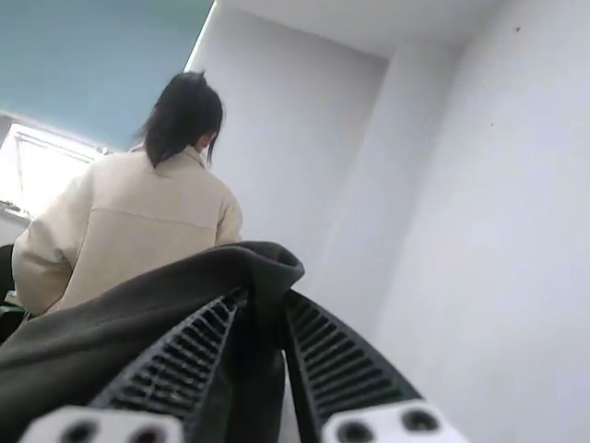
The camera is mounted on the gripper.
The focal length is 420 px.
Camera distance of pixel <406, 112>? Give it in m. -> 1.518
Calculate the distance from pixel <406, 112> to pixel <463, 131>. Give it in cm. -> 32.0
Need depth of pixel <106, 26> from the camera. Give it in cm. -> 184.7
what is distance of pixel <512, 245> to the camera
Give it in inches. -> 33.6
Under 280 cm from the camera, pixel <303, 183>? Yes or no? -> Yes.
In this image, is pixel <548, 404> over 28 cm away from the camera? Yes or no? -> Yes.
